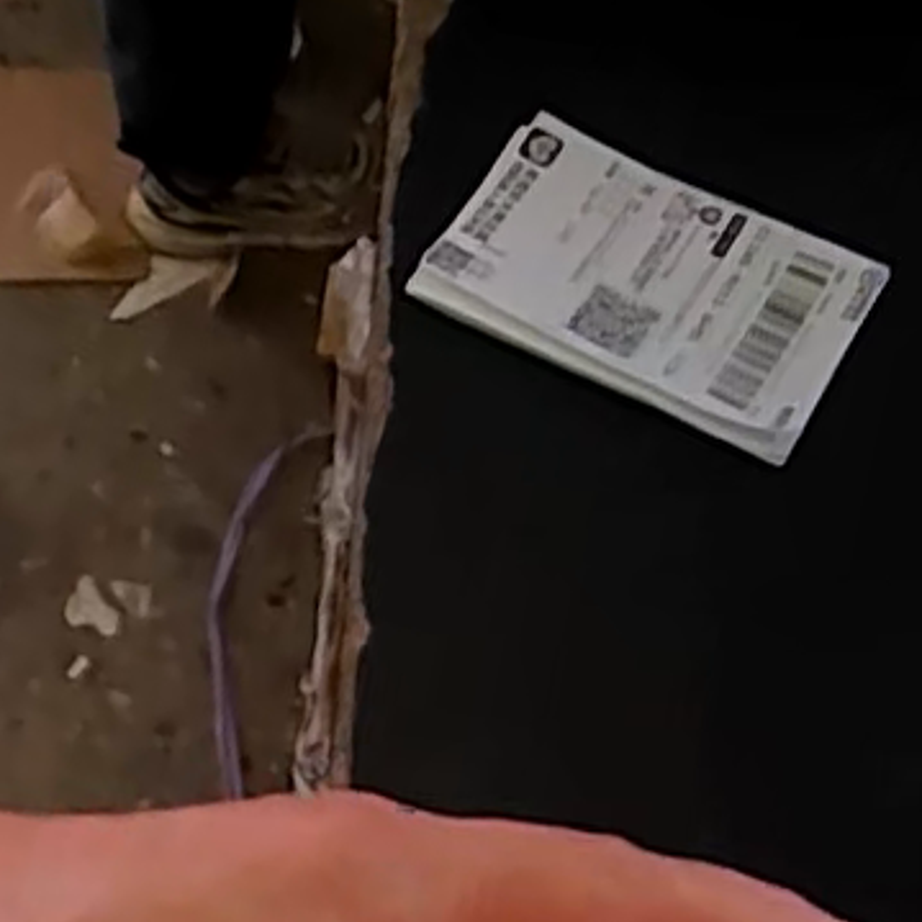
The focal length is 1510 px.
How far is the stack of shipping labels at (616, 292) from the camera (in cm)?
48.5
